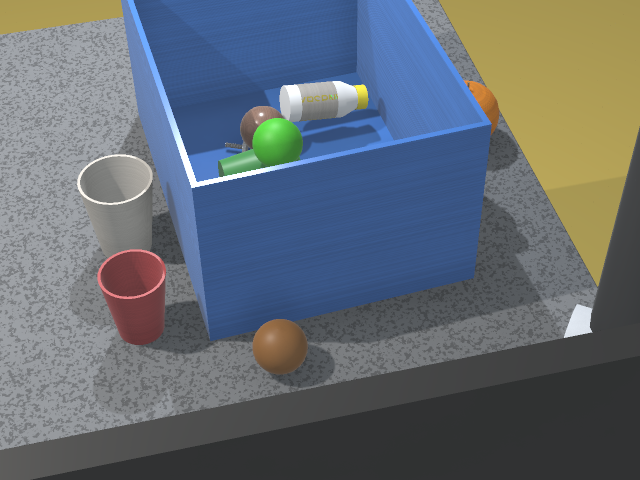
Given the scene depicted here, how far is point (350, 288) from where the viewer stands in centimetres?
125.7

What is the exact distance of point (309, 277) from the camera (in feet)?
4.021

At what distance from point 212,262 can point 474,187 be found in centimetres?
27.8

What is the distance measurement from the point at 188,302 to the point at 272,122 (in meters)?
0.219

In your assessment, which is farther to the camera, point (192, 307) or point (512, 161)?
point (512, 161)

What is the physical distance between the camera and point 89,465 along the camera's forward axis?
545 mm

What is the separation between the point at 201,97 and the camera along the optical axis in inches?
59.97

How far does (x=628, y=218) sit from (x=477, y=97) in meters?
0.470

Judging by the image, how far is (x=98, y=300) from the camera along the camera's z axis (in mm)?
1291

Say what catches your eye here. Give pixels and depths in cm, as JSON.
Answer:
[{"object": "ball", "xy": [277, 142], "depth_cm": 129.7}, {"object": "cup", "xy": [134, 280], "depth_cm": 124.9}]

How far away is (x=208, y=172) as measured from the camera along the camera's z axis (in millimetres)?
1433

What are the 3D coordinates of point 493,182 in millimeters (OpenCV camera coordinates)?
(209, -69, 1418)

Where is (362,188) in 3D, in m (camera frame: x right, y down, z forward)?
(0.042, -0.051, 1.160)

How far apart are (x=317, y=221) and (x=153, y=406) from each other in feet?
0.819

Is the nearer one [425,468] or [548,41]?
[425,468]

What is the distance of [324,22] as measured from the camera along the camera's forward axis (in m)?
1.500

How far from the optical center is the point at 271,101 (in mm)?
1529

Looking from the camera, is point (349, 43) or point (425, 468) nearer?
point (425, 468)
